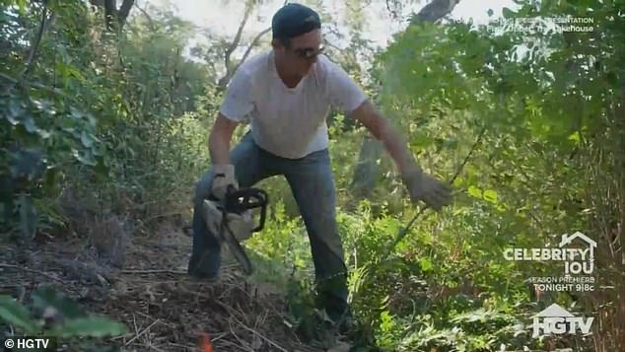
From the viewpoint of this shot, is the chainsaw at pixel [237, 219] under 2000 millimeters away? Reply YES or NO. NO
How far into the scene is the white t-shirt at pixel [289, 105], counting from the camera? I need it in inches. 195.5 inches
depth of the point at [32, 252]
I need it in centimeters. 480.2 centimeters
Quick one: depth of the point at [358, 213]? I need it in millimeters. 5466 millimeters
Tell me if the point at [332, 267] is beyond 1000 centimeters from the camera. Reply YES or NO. NO
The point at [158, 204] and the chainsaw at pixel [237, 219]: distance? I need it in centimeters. 93.1 centimeters
